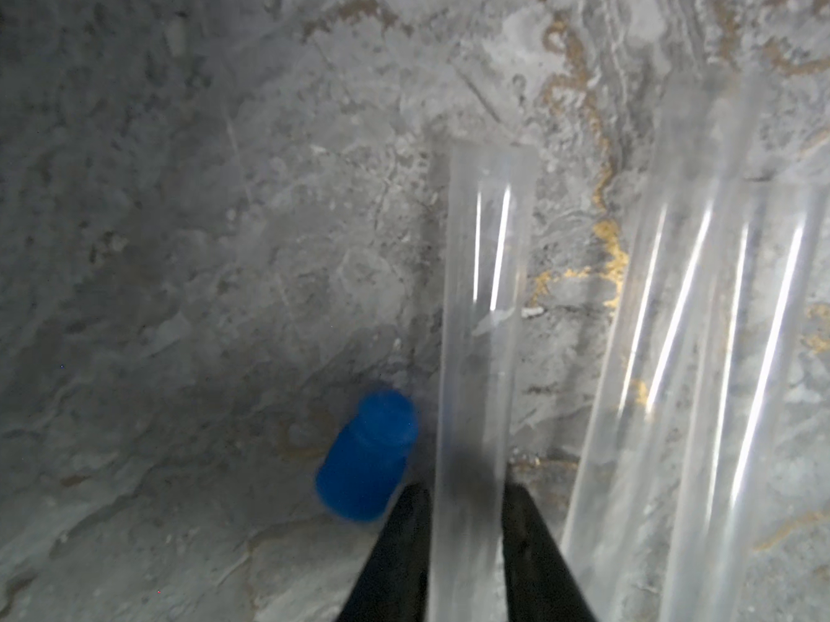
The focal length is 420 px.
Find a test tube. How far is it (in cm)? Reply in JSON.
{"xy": [760, 282], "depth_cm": 8.5}
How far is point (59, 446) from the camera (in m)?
0.095
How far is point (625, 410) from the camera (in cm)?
9.2
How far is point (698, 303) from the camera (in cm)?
8.6
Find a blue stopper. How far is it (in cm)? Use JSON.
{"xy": [360, 473], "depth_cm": 8.0}
